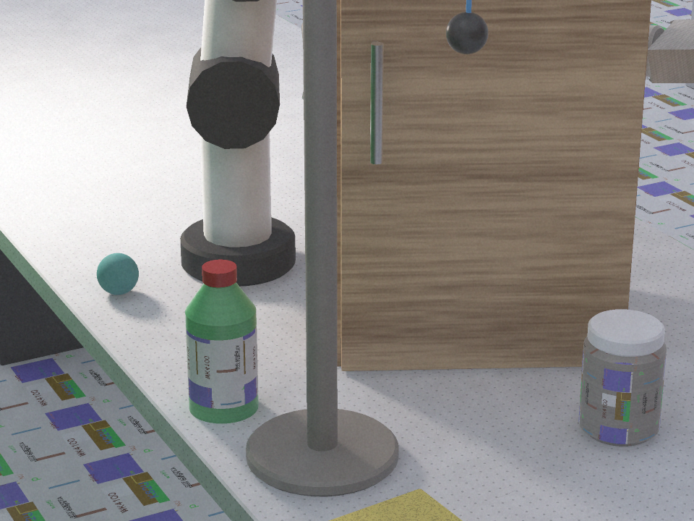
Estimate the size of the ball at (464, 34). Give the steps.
Actual span ~ 3.0 cm
Endpoints: (452, 48), (481, 18)
Span in the image = sqrt((481 - 452)**2 + (48 - 18)**2) = 42 px
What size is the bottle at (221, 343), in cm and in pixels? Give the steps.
Actual span ~ 14.5 cm
Endpoints: (219, 259), (223, 422)
Span in the image = sqrt((223 - 219)**2 + (422 - 259)**2) = 163 px
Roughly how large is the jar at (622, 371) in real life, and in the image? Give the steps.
Actual span ~ 11.7 cm
Endpoints: (617, 446), (627, 309)
Span in the image = sqrt((627 - 617)**2 + (446 - 309)**2) = 137 px
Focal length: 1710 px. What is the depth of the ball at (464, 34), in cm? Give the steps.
Distance from the camera = focal length * actual span / span in the image = 1710 * 3.0 / 42 = 122.1 cm
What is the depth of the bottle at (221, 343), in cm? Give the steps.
Distance from the camera = focal length * actual span / span in the image = 1710 * 14.5 / 163 = 152.1 cm
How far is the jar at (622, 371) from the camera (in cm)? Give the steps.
Distance from the camera = focal length * actual span / span in the image = 1710 * 11.7 / 137 = 146.0 cm
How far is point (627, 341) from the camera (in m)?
1.425
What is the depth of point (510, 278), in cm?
155.7
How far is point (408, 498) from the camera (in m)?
1.334
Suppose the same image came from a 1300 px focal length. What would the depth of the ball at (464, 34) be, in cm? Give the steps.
Distance from the camera = focal length * actual span / span in the image = 1300 * 3.0 / 42 = 92.9 cm
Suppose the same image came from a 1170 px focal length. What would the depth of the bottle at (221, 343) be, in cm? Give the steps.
Distance from the camera = focal length * actual span / span in the image = 1170 * 14.5 / 163 = 104.1 cm
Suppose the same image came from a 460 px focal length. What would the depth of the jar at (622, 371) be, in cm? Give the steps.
Distance from the camera = focal length * actual span / span in the image = 460 * 11.7 / 137 = 39.3 cm
